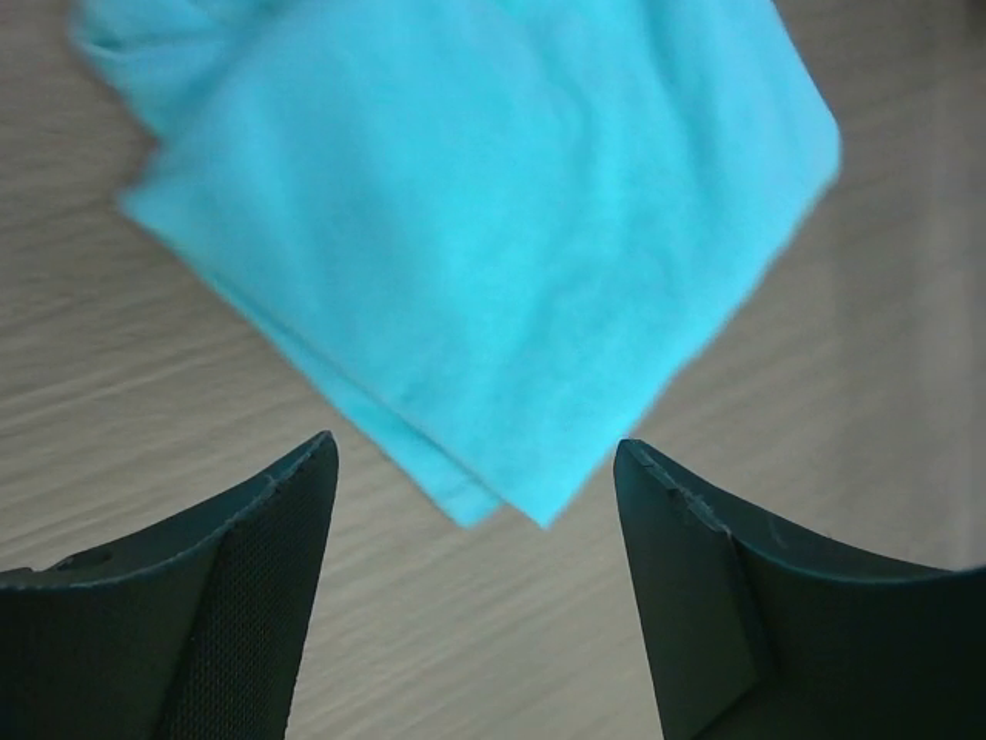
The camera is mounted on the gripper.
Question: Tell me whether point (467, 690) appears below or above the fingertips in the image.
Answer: below

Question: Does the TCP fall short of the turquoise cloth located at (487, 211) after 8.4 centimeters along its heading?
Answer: yep

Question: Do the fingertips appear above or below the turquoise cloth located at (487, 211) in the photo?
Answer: below

